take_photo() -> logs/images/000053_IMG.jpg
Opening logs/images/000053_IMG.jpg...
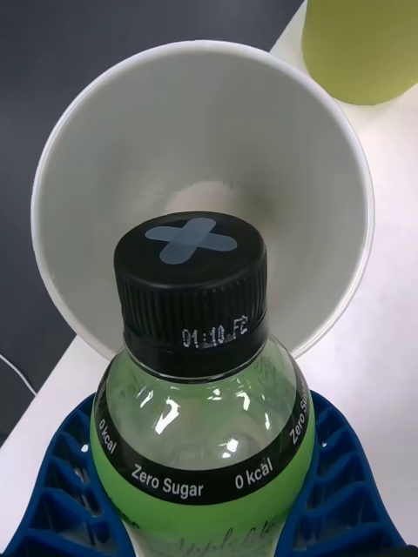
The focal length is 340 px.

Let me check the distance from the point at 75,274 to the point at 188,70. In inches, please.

Estimated: 6.1 inches.

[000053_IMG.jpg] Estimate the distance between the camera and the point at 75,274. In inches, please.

About 9.3 inches from the camera.

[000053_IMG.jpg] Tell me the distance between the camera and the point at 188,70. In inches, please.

Approximately 8.6 inches.

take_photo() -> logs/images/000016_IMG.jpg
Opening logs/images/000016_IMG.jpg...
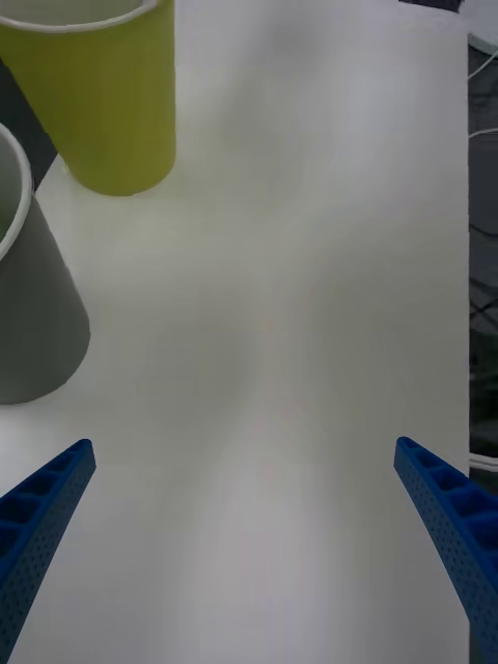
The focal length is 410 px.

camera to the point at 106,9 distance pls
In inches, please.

Its depth is about 18.7 inches.

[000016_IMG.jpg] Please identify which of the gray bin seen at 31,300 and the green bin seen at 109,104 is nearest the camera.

It's the gray bin.

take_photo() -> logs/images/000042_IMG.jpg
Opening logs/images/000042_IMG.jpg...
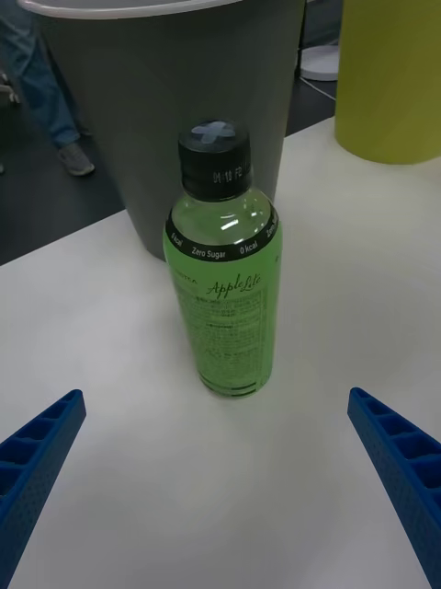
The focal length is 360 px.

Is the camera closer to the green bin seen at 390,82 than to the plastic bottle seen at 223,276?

no

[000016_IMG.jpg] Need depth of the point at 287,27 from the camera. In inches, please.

Close to 29.7 inches.

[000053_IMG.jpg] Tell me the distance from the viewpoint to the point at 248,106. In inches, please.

Roughly 9.9 inches from the viewpoint.

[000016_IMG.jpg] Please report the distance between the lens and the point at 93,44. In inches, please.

That's 14.3 inches.

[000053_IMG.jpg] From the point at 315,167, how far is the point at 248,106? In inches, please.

Around 2.6 inches, point to point.

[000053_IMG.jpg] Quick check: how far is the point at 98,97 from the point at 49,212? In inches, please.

They're about 3.1 inches apart.

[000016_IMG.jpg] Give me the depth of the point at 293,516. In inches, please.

About 16.1 inches.

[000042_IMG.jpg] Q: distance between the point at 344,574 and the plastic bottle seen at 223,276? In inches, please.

7.8 inches

